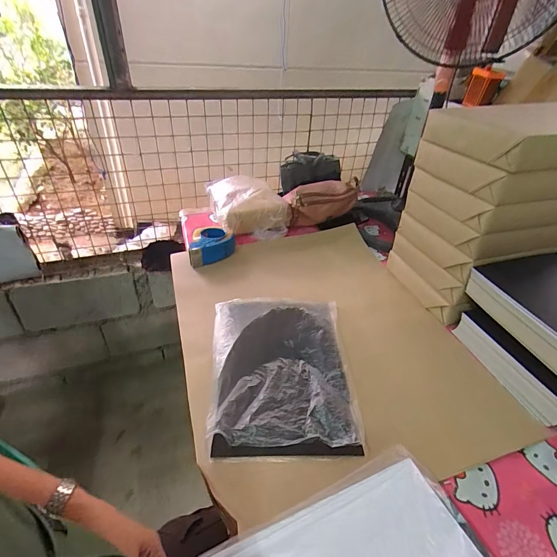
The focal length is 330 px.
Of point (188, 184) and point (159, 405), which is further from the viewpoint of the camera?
point (159, 405)

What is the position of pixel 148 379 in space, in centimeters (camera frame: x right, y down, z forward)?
(-58.4, 45.4, 149.7)

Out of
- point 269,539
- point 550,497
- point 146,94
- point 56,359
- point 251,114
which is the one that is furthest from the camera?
point 56,359

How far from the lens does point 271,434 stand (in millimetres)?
564

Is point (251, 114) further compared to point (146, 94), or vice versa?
point (251, 114)

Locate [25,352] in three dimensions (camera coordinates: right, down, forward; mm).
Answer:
(-970, 283, 1276)

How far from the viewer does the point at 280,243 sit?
1.05 m

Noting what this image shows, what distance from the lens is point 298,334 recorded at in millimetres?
732

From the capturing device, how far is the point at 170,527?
20.40 inches

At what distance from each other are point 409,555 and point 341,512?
0.09 m

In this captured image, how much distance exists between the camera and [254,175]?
4.230 feet

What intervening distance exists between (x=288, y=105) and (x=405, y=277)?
2.381 feet

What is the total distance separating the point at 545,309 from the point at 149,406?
1.41 m

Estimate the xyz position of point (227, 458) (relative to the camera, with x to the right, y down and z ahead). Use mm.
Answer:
(-82, 288, 533)

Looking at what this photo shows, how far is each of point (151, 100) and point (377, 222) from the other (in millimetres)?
824

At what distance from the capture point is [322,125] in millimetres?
1261

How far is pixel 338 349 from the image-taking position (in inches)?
27.41

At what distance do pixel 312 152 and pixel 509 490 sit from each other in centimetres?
116.1

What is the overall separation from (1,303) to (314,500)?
1.21 meters

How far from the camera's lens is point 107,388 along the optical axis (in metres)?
1.44

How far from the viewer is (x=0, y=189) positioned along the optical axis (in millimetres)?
1004

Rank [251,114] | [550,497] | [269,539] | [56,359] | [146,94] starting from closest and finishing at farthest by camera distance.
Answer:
[269,539], [550,497], [146,94], [251,114], [56,359]

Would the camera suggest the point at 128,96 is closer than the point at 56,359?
Yes
